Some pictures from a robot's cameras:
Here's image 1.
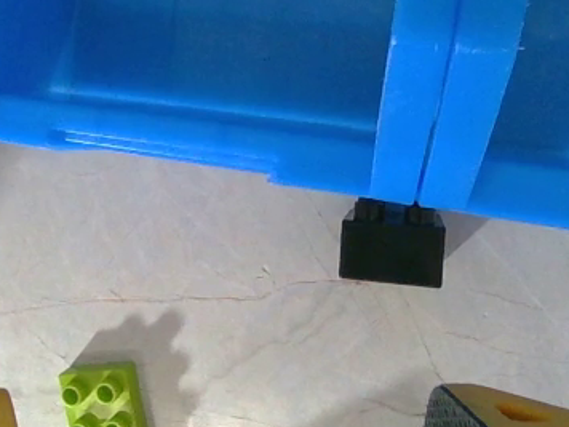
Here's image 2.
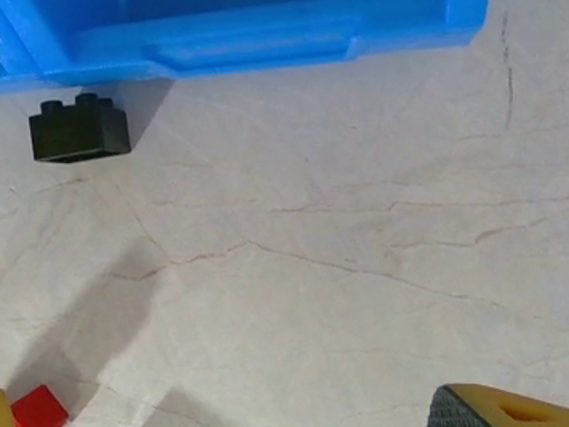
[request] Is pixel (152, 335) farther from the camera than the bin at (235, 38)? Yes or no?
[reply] Yes.
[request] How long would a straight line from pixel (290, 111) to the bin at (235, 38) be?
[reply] Roughly 5.8 cm.
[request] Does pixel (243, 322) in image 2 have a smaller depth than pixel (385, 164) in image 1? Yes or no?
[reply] No.
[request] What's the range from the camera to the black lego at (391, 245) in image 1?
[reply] Roughly 20.2 cm.
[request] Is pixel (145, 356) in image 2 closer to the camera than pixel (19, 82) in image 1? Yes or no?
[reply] No.
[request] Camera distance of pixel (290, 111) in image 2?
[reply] Roughly 26.5 cm.
